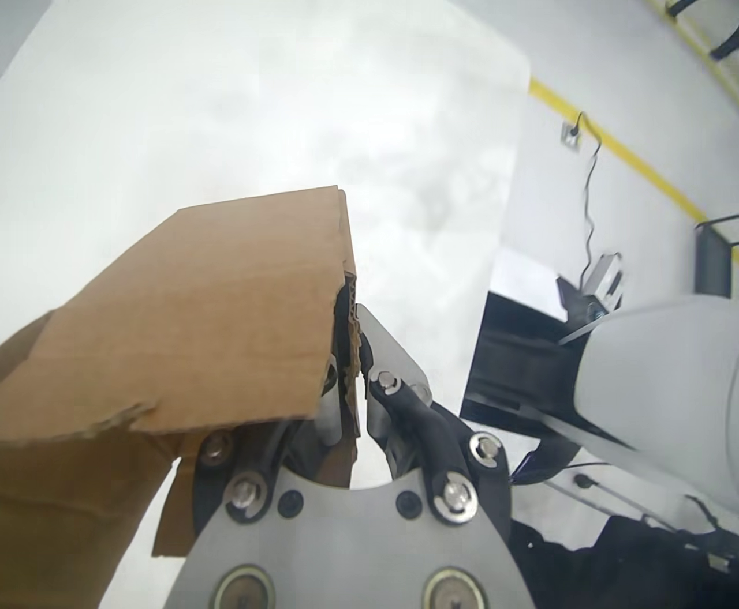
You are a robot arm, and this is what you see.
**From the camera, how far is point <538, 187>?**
117.2 centimetres

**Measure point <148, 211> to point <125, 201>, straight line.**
2.2 centimetres

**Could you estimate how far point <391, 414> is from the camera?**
8.3 centimetres

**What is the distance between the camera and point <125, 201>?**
25.6 centimetres

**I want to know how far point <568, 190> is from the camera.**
121.7 centimetres

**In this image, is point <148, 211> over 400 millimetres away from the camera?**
no

